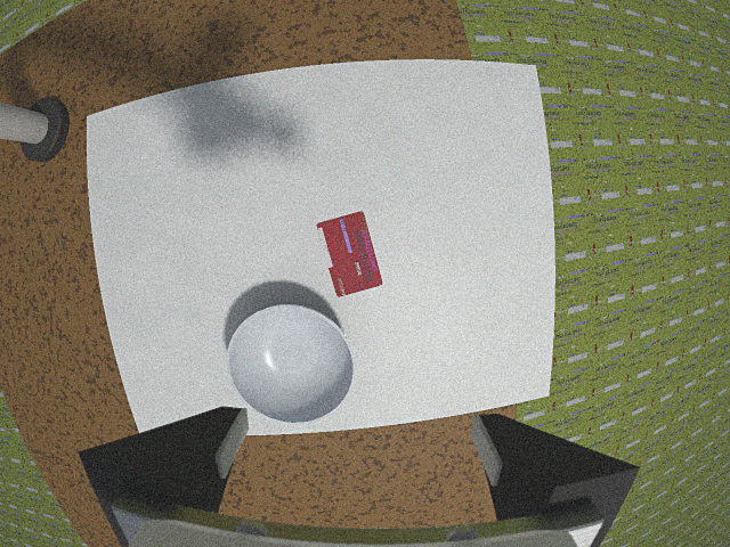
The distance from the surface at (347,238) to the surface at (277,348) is 5.9 inches.
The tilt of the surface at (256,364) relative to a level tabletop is 41°.
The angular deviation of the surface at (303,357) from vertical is 90°.
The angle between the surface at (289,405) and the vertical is 32°.
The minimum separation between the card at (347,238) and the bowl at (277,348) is 1.3 inches.
